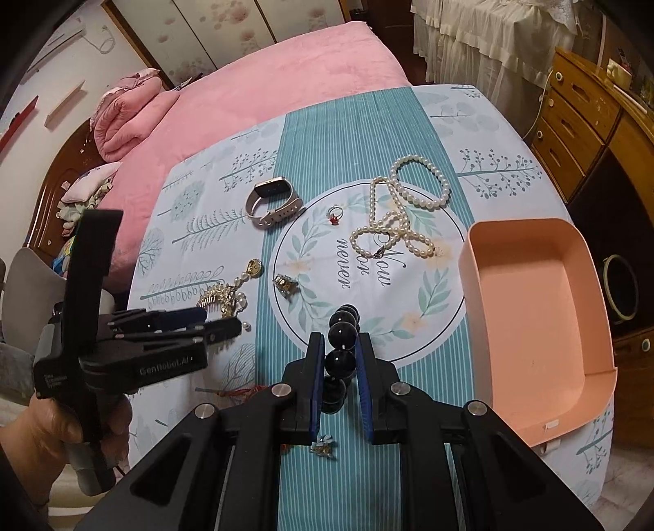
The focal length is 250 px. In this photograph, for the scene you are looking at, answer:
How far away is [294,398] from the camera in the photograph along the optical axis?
0.08 m

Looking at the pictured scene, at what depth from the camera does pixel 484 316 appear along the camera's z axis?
152 millimetres

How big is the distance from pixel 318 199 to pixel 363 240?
0.08 m

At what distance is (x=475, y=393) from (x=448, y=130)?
323 mm

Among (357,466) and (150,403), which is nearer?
(357,466)

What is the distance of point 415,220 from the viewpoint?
24.1 cm

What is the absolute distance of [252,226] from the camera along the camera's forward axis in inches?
11.57

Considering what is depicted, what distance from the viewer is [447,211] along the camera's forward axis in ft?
0.78

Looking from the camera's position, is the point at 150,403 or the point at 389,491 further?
the point at 150,403

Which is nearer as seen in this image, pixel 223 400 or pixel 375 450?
pixel 375 450

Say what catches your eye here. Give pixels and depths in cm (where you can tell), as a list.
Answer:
- red-stone ring [334,215]
- black bead bracelet [342,359]
- pink bed [254,93]: 76.0 cm
- pink tray [536,310]: 17.7 cm
- watch [274,204]
- small earring [323,445]: 18.1 cm

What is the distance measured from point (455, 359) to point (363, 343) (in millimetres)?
120

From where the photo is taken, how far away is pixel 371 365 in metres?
0.10

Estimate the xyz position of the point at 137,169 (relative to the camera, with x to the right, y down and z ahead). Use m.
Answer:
(-1.003, -0.561, 0.865)

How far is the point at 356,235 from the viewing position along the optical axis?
24.9 cm

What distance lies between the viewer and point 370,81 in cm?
57.6

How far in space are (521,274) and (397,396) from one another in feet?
0.65

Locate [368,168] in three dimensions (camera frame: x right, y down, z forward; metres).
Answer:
(0.037, -0.135, 0.281)
